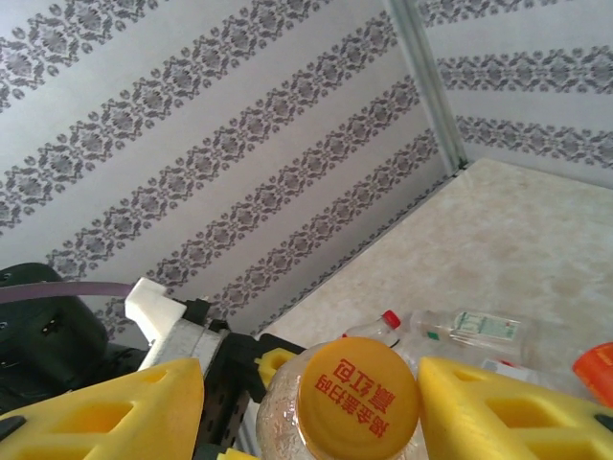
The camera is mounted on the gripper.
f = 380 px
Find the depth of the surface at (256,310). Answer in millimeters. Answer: 843 millimetres
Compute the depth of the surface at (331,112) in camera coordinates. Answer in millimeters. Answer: 749 millimetres
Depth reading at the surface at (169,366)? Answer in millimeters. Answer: 84 millimetres
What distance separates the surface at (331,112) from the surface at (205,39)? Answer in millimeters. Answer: 266 millimetres
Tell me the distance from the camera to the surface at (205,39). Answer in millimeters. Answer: 614 millimetres
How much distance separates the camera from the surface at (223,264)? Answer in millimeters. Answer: 772 millimetres
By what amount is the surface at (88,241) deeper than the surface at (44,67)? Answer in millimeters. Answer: 110 millimetres
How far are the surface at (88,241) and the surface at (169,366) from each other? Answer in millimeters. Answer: 670 millimetres
